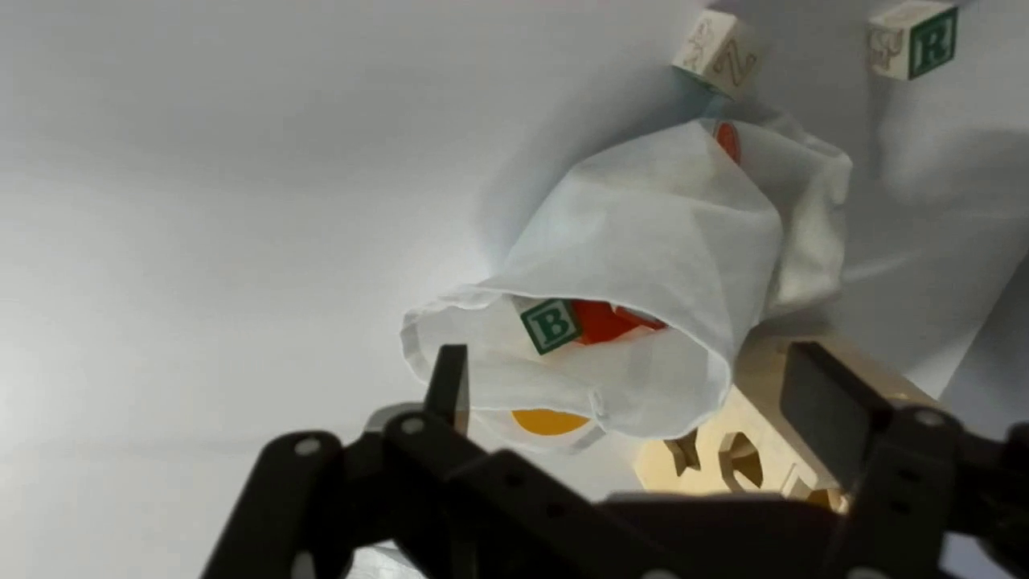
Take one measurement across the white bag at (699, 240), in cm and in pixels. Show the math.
Real span ≈ 23.0 cm
Edges: (506, 409), (814, 140)
Apparent span = √((814 − 506)² + (409 − 140)²) = 409 px
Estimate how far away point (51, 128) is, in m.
0.26
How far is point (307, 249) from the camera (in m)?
0.31
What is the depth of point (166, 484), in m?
0.37
